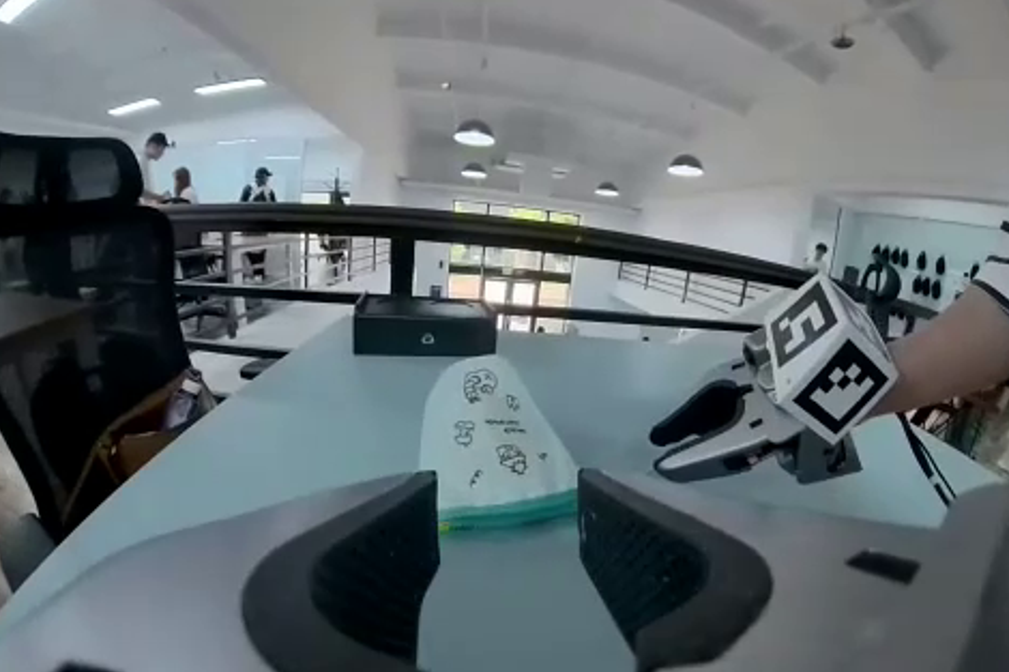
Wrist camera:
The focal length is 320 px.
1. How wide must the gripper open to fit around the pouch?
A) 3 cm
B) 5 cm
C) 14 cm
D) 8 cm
C)
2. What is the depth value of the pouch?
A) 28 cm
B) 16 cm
A)
